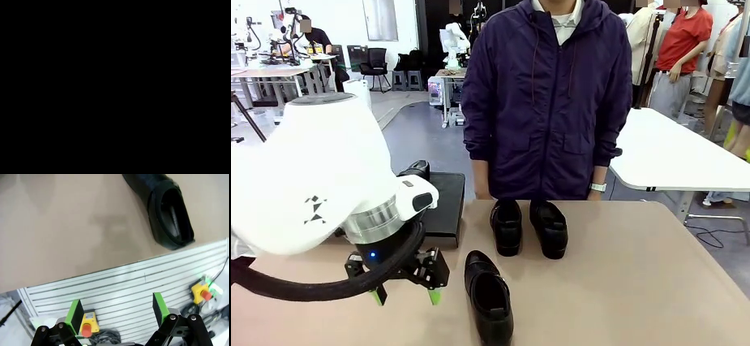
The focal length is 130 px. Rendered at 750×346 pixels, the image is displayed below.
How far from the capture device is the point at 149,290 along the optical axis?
49.1 cm

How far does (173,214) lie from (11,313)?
0.869 meters

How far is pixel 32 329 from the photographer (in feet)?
4.205

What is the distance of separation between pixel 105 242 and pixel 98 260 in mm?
44

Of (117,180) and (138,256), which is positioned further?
(138,256)

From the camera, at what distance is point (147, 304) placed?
510mm

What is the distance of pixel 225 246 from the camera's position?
0.483 meters

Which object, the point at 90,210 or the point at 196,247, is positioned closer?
the point at 90,210

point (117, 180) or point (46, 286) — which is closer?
point (117, 180)

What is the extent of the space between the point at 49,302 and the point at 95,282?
216 millimetres

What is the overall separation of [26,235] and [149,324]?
59.5 centimetres

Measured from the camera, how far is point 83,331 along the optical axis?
402 millimetres

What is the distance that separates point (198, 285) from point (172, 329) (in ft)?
1.672

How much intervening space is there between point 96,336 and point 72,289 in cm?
24.2

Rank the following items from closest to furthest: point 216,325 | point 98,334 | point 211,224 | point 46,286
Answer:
1. point 211,224
2. point 46,286
3. point 98,334
4. point 216,325

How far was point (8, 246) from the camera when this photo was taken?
0.837 feet

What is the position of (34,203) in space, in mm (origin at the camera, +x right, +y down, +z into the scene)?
(-188, -136, 239)

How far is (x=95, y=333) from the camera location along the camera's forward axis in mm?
508

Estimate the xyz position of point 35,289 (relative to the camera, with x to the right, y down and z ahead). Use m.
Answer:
(-0.316, 0.109, 0.441)

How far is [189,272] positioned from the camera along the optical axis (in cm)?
49.1

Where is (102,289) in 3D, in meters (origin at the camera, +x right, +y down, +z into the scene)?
(-0.046, 0.099, 0.467)

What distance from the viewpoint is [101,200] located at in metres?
0.258

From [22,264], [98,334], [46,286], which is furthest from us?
[98,334]
